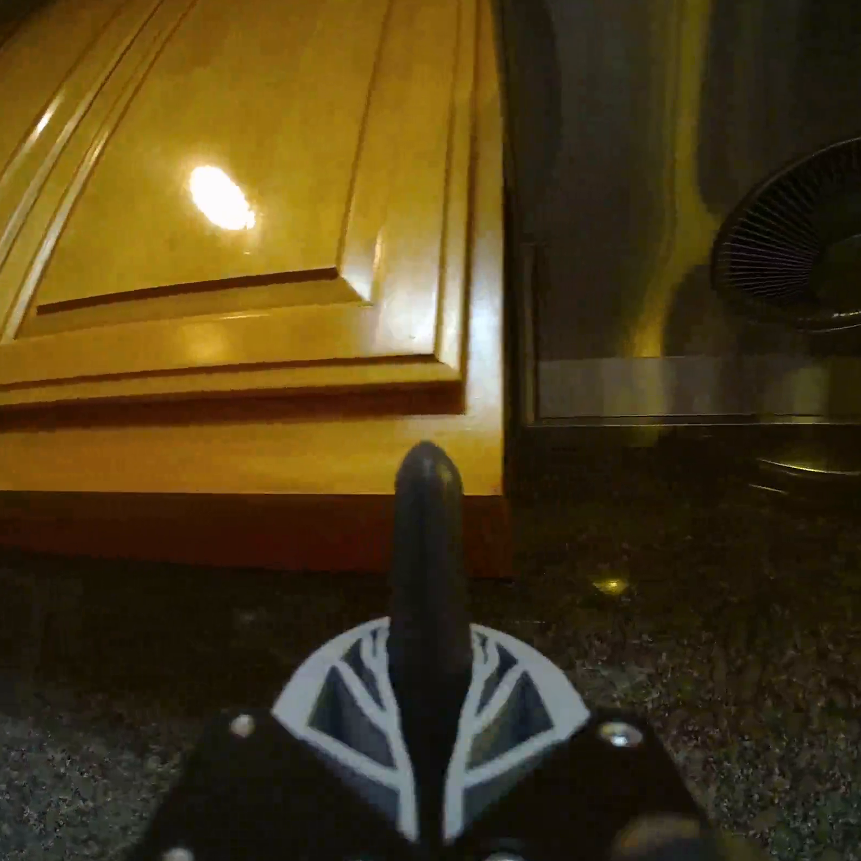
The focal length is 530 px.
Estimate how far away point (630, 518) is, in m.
0.54
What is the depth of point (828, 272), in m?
0.37
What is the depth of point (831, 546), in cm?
48.7
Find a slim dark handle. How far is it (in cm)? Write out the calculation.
Location: (431, 640)
Edge pixels: (388, 643), (470, 643)
Span in the image = 470 - 388 = 82 px
Actual span ≈ 1.6 cm
Depth = focal length · actual span / span in the image = 530 · 1.6 / 82 = 10.3 cm
